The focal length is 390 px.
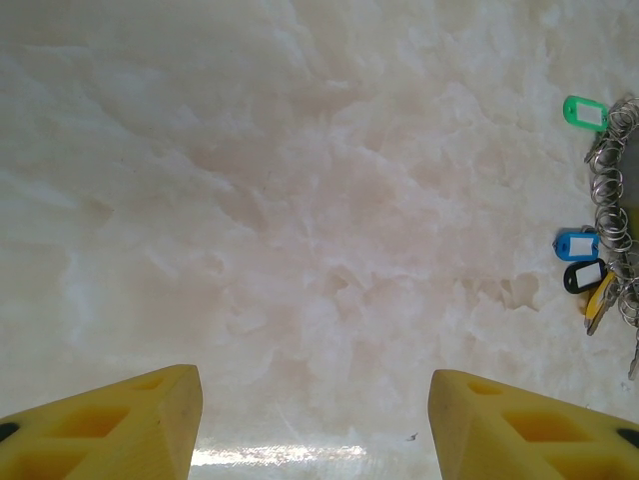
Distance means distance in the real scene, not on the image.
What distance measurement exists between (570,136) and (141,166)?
306mm

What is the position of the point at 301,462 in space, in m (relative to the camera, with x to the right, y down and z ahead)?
(-0.006, 0.116, 0.206)

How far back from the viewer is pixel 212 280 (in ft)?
0.611

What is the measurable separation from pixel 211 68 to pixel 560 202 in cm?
26.5

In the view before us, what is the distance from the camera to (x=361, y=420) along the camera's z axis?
0.222 metres

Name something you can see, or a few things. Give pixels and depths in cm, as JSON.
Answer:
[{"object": "black-tagged key", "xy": [584, 277], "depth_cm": 30.7}]

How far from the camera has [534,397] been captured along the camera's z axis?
75 millimetres

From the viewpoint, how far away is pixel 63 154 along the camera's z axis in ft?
0.525

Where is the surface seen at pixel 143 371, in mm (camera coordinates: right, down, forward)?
(-75, 57, 173)

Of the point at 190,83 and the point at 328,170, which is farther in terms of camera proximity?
the point at 328,170

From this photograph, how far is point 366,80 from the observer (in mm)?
222

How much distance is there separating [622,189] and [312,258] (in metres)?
0.290

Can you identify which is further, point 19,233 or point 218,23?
point 218,23

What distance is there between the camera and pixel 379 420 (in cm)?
22.7

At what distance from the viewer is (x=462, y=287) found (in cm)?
25.3

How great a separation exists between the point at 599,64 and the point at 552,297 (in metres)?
0.194

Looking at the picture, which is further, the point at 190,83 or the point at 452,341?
the point at 452,341

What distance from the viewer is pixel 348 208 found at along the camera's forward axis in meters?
0.217
